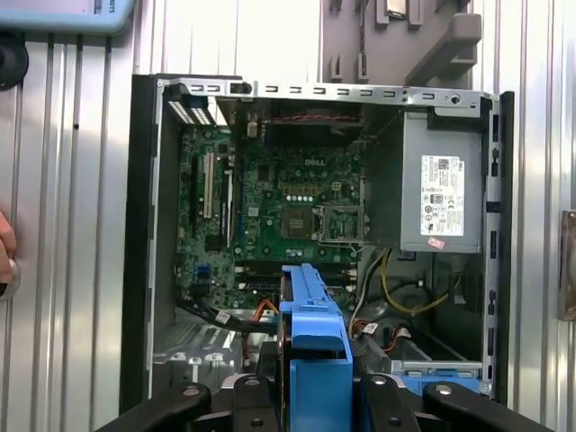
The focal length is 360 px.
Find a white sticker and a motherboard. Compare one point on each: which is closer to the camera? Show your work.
White sticker: at (443, 171), depth ~ 34.8 cm
Motherboard: at (265, 206), depth ~ 48.5 cm
Depths: 34.8 < 48.5
Closer to the camera: white sticker
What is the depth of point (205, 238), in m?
0.48
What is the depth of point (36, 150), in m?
0.50
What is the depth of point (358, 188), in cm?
48.8
